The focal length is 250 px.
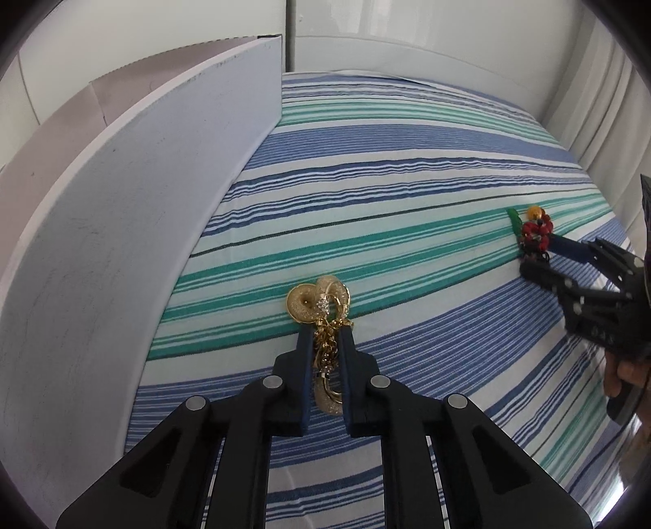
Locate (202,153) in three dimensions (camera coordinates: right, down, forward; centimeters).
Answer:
(-7.3, -7.0, 12.7)

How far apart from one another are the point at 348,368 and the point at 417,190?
16.0cm

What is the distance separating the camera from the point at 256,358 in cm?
12.0

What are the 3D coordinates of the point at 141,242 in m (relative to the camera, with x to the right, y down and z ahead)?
(-0.088, -0.013, 0.098)

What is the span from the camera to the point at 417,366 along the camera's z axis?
0.400ft

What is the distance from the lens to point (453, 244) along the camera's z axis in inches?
6.45

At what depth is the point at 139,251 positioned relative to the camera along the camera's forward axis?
3.82 inches

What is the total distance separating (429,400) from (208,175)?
167 mm

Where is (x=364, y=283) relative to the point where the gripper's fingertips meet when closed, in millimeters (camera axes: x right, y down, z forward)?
(24, -26, 14)

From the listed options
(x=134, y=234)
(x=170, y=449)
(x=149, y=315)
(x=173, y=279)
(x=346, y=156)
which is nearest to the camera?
(x=170, y=449)

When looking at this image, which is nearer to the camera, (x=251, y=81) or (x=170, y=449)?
(x=170, y=449)

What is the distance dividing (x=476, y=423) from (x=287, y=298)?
0.106m

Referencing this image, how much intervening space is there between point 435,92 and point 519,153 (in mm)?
183

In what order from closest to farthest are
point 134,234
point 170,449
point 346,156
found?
1. point 170,449
2. point 134,234
3. point 346,156

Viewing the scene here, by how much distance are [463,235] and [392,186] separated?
6.8 cm

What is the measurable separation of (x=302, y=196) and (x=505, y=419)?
0.679 feet

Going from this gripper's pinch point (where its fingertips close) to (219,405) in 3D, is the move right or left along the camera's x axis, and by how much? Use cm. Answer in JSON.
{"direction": "left", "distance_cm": 3.3}

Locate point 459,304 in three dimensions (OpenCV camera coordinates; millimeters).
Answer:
(87, 23, 141)

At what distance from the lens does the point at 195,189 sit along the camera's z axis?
13.2 centimetres

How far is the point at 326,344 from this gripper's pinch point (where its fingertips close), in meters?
0.017

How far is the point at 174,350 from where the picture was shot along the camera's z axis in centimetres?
11.7

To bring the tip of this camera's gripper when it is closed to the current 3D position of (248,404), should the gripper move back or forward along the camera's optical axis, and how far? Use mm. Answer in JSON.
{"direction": "back", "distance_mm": 67}

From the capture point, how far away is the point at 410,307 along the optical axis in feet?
0.456

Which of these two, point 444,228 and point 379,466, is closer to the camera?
point 379,466

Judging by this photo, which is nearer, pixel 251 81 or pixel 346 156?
pixel 251 81

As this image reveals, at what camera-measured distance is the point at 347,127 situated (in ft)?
0.751

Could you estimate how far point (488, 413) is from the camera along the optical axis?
0.106 m
